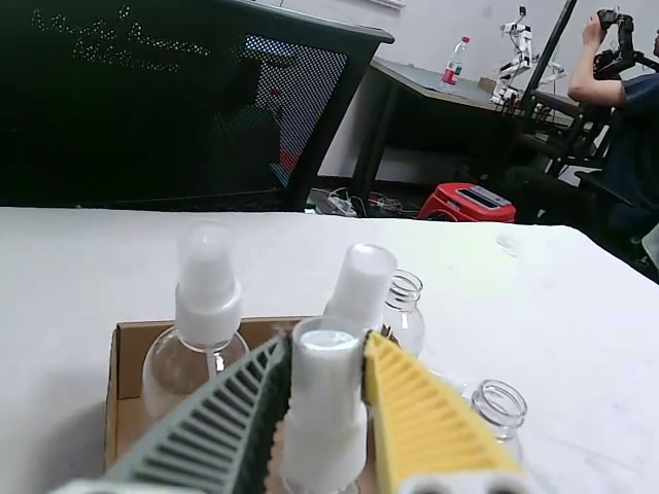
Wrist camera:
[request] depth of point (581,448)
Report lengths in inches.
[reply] It's 12.7 inches away.
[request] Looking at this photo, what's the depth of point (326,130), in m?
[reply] Point (326,130) sits about 0.671 metres away.
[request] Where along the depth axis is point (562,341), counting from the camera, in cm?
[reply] It's about 43.3 centimetres away.
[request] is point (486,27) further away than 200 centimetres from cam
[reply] yes
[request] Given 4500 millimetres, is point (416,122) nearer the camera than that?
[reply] yes
